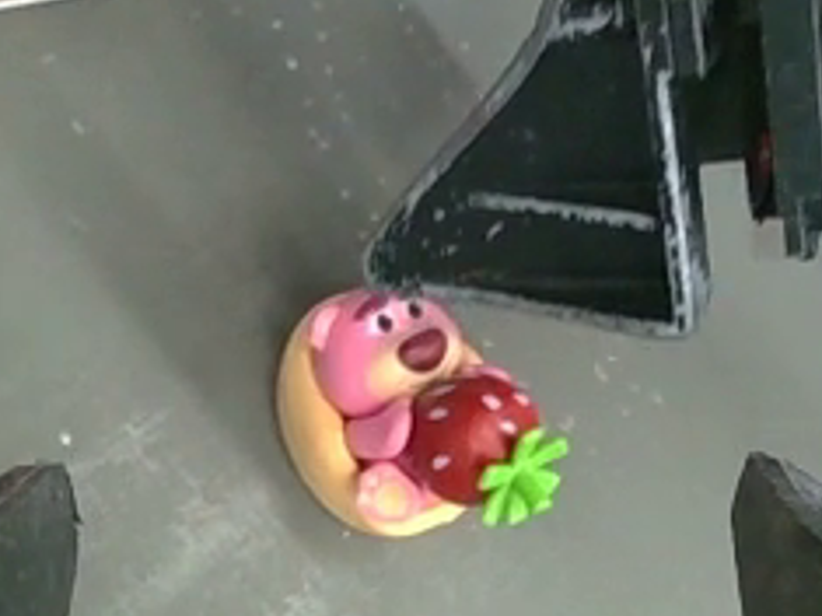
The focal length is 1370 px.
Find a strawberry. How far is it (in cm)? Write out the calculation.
Location: (484, 449)
Opposite edges: (414, 408), (558, 480)
Size in the image = √((558 − 414)² + (480 − 408)²) = 161 px
Real size ≈ 3.7 cm
Depth = focal length × real size / size in the image = 1370 × 3.7 / 161 = 31.5 cm
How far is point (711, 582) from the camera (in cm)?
38.6
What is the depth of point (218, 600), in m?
0.321
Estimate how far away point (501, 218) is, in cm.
28.7
